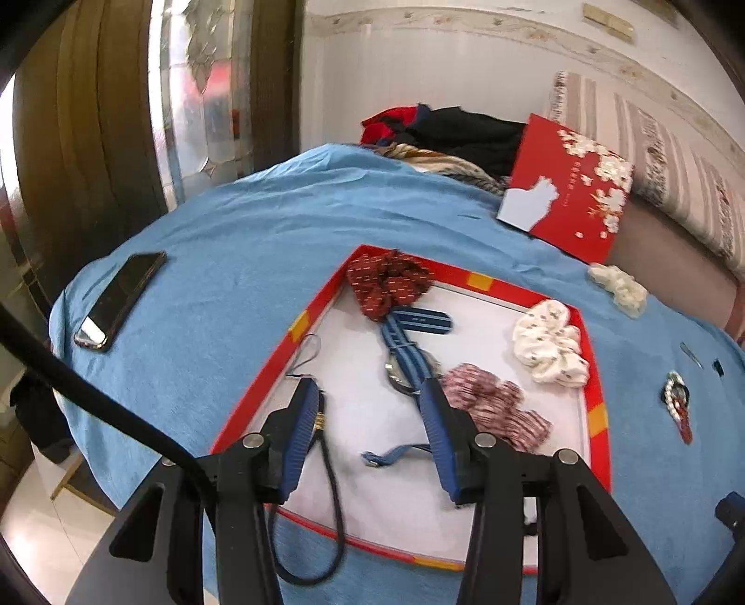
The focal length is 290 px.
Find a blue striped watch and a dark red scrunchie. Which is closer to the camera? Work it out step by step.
Blue striped watch: at (409, 346), depth ≈ 22.2 cm
Dark red scrunchie: at (386, 282), depth ≈ 26.0 cm
Compare the depths: 22.2 < 26.0
Answer: blue striped watch
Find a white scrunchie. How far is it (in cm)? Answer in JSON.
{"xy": [551, 342], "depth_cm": 21.6}
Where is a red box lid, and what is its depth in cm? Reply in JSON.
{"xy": [570, 191], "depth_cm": 39.2}
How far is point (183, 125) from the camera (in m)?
0.567
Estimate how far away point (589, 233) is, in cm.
39.8
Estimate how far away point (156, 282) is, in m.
0.276
